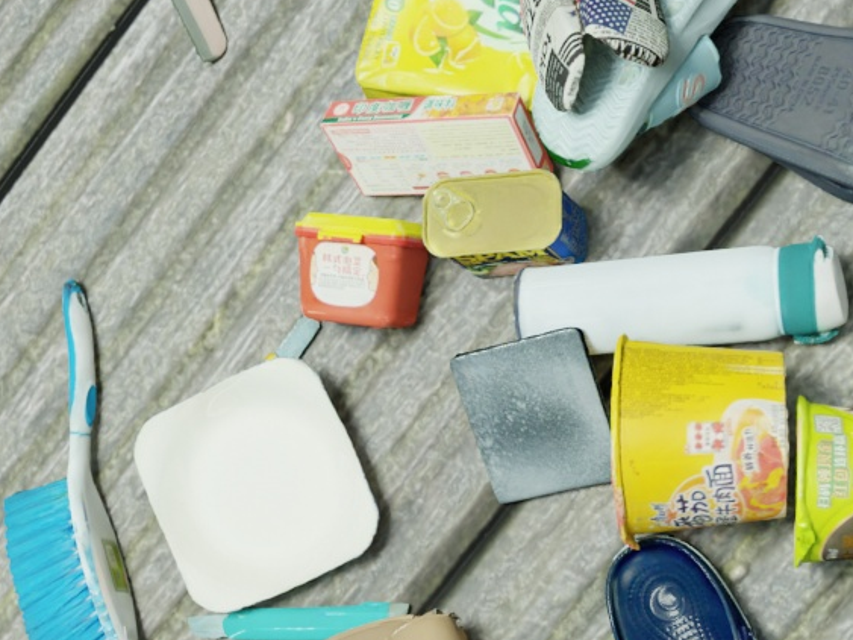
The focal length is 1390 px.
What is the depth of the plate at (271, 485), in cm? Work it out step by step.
Opposite edges: (211, 386), (302, 585)
Physical size across the view ≈ 16.4 cm
Apparent size = √((302 - 211)² + (585 - 386)²) = 219 px
Distance from the camera = focal length × physical size / apparent size = 1390 × 16.4 / 219 = 104.1 cm
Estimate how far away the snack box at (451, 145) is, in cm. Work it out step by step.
Opposite edges: (333, 149), (541, 141)
Physical size across the view ≈ 15.1 cm
Apparent size = √((541 - 333)² + (149 - 141)²) = 208 px
Distance from the camera = focal length × physical size / apparent size = 1390 × 15.1 / 208 = 100.9 cm
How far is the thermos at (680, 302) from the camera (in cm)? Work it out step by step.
Opposite edges: (513, 321), (846, 285)
Physical size across the view ≈ 23.1 cm
Apparent size = √((846 - 513)² + (321 - 285)²) = 335 px
Distance from the camera = focal length × physical size / apparent size = 1390 × 23.1 / 335 = 95.8 cm
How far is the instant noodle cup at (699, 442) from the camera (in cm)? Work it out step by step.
Opposite edges: (634, 340), (634, 547)
Physical size across the view ≈ 13.7 cm
Apparent size = 547 - 340 = 207 px
Distance from the camera = focal length × physical size / apparent size = 1390 × 13.7 / 207 = 92.0 cm
